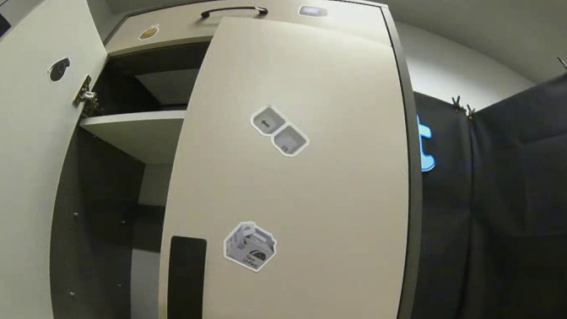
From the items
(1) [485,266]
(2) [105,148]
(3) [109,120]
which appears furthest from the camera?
(1) [485,266]

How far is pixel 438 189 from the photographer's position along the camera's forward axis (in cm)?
95.9

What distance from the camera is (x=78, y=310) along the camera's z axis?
0.295 metres

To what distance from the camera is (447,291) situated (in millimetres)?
788

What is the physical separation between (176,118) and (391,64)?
1.008 ft

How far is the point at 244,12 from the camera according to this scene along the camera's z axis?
0.419 m

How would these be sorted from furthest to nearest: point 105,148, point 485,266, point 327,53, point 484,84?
point 484,84, point 485,266, point 105,148, point 327,53

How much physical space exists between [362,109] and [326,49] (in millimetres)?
110

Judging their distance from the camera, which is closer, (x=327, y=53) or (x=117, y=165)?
(x=327, y=53)

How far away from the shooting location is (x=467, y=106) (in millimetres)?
1176

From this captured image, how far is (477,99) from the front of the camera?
4.062ft

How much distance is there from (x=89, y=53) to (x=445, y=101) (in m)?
1.431

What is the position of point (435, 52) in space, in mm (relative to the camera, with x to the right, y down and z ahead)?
(943, -831, 1396)

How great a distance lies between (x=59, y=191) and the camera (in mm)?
311

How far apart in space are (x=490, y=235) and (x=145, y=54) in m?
1.258

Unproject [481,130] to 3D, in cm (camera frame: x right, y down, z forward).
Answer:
(94.7, -21.9, 104.5)

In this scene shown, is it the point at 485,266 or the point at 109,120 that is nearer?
the point at 109,120

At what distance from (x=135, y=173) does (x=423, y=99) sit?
1.245 meters

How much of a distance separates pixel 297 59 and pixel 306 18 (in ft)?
0.575

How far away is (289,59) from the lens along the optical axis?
303 millimetres

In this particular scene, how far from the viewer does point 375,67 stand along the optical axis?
320 mm

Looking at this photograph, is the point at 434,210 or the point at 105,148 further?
the point at 434,210

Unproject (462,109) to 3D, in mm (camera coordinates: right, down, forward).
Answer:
(924, -353, 1167)
